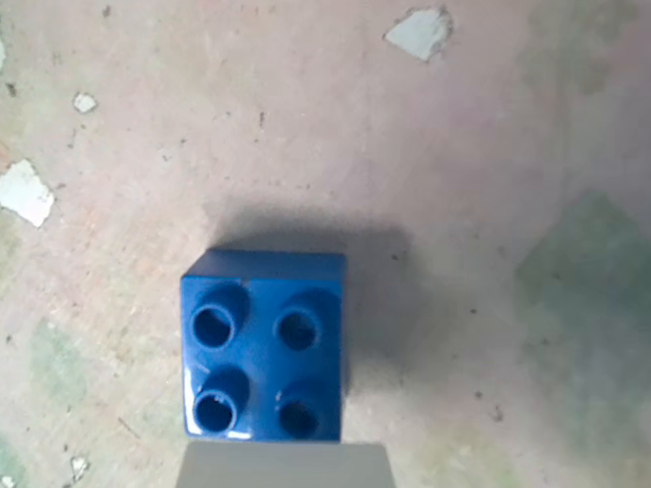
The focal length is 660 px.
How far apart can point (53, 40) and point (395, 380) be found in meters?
0.104

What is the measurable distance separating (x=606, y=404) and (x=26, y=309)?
0.131 meters

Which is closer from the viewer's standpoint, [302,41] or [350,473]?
[350,473]

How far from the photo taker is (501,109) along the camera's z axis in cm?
13.9

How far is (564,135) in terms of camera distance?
0.139 metres

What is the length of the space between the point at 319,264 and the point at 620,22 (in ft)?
0.243

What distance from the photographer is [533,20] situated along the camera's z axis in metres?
0.134

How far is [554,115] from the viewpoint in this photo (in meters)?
0.138

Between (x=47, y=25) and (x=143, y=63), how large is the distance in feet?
0.078

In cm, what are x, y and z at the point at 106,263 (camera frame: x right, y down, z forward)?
(-5.1, 0.4, 15.2)

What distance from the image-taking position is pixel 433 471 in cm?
15.8

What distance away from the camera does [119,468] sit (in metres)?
0.164

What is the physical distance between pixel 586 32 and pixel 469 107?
0.026 metres

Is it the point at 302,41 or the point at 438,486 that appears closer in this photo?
the point at 302,41

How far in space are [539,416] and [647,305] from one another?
31 mm

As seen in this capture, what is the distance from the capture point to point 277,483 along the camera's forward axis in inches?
3.79

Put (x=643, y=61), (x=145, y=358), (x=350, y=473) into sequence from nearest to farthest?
1. (x=350, y=473)
2. (x=643, y=61)
3. (x=145, y=358)

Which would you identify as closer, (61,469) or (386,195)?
(386,195)

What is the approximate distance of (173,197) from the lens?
0.147 m

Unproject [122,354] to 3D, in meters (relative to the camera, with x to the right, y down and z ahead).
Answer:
(-0.048, 0.024, 0.157)

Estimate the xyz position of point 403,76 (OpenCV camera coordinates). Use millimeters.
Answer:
(16, -33, 138)

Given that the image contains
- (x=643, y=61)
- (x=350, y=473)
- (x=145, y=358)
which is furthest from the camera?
(x=145, y=358)

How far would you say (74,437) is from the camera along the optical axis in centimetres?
16.3
